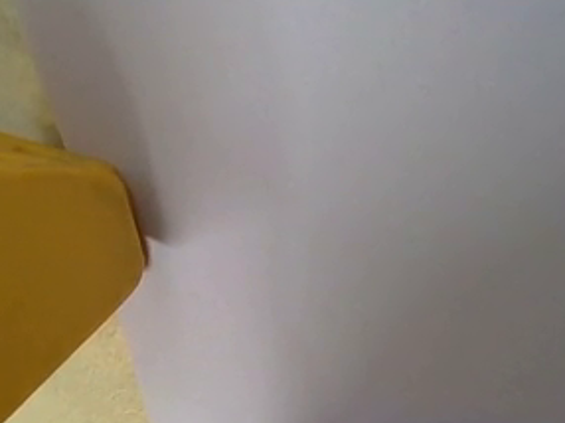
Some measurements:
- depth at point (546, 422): 6.3 cm.
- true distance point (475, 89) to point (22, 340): 5.1 cm.
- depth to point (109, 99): 9.9 cm.
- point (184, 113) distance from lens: 8.8 cm.
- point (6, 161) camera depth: 8.8 cm.
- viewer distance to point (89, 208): 8.9 cm.
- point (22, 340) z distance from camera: 8.0 cm.
